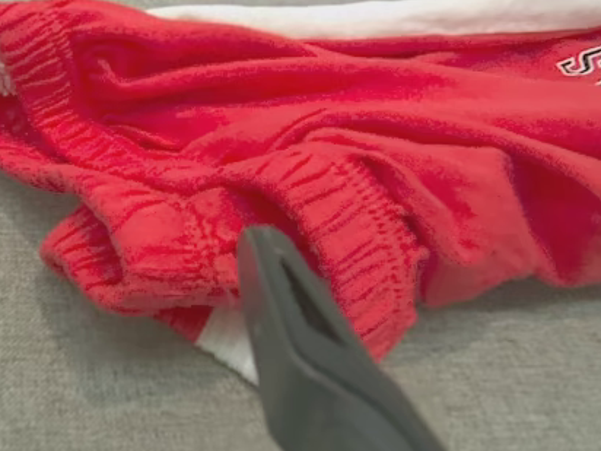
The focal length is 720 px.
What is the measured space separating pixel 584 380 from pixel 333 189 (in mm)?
77

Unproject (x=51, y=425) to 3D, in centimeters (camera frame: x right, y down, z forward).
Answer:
(-4.6, 3.9, 13.0)

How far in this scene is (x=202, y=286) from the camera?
5.68 inches

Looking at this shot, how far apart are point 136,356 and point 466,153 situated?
0.297ft

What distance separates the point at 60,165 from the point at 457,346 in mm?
102

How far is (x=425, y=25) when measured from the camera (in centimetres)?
24.8

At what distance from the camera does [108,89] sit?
176 mm

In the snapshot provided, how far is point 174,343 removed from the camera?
0.154 meters

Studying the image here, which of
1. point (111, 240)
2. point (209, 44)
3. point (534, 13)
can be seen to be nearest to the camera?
point (111, 240)

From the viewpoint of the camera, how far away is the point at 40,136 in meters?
0.171

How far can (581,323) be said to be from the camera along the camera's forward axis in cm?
20.4

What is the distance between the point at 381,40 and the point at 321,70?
49 mm

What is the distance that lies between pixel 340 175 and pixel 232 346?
0.044m

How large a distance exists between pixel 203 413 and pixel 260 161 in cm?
5.7

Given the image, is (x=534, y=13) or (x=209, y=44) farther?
(x=534, y=13)

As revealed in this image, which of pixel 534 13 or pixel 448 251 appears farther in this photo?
pixel 534 13

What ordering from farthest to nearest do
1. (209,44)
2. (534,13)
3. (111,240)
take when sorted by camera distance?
1. (534,13)
2. (209,44)
3. (111,240)

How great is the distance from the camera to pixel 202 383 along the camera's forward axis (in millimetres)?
150

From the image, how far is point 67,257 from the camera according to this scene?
0.481 ft

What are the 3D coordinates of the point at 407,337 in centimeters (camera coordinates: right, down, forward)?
(2.3, 2.6, 17.9)

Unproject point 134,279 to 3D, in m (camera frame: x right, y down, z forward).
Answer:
(-0.031, 0.011, 0.138)

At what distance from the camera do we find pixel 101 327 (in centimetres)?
14.9
